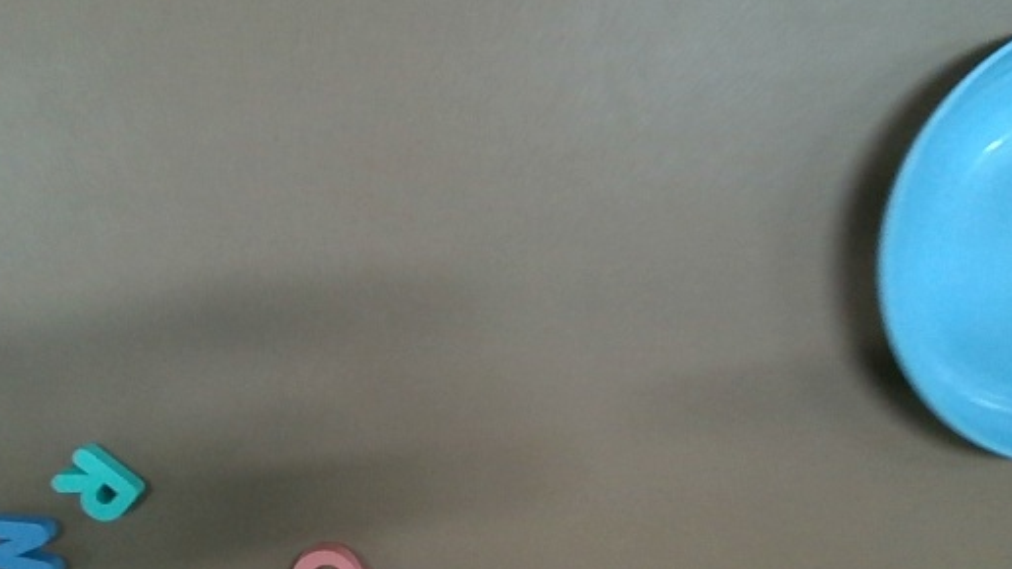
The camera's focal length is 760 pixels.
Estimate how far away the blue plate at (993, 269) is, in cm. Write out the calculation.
Physical span ≈ 17.0 cm
Opposite edges: (993, 55), (993, 450)
Apparent span = 450 - 55 = 395 px
Distance = focal length × physical span / apparent span = 760 × 17.0 / 395 = 32.7 cm
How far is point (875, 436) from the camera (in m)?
0.358
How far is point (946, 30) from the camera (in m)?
0.325
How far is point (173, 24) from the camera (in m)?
0.319
